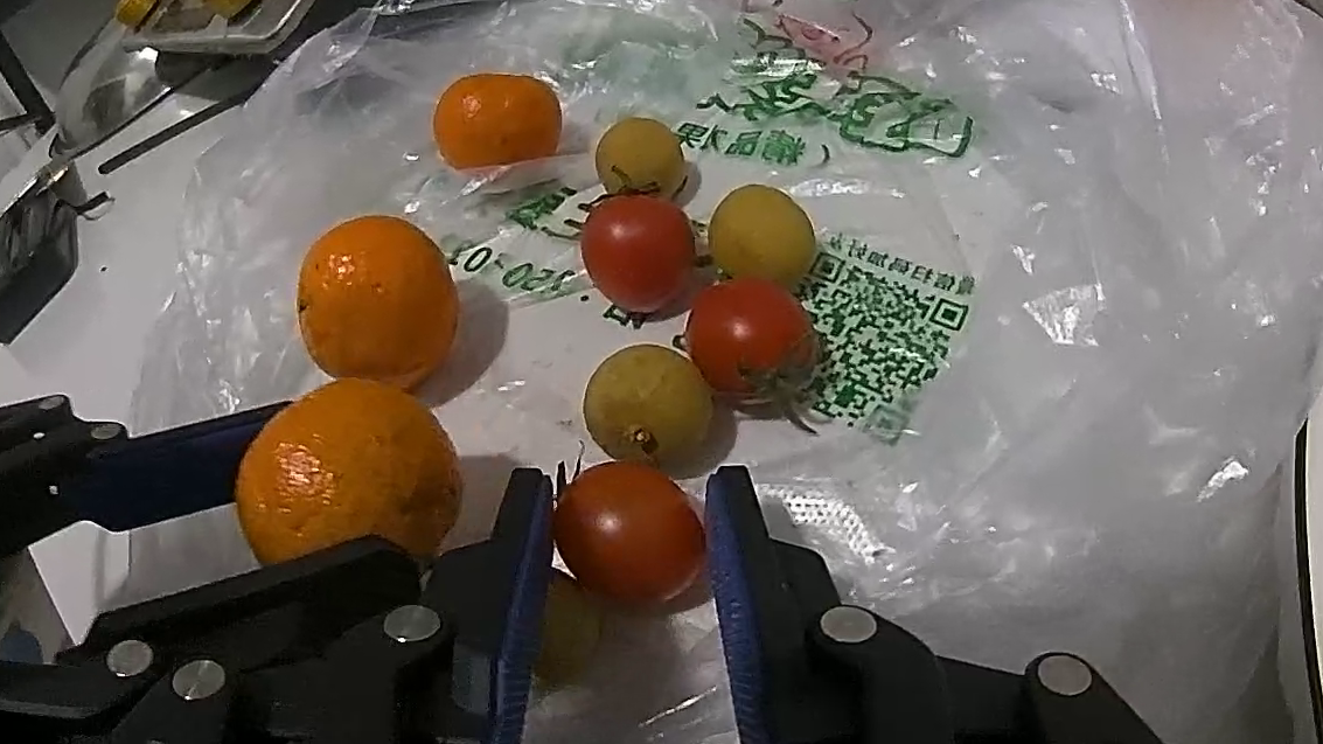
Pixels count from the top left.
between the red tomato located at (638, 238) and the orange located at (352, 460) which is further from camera red tomato
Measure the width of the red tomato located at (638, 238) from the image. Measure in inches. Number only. 1.1
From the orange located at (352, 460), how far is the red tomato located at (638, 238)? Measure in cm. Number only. 8.5
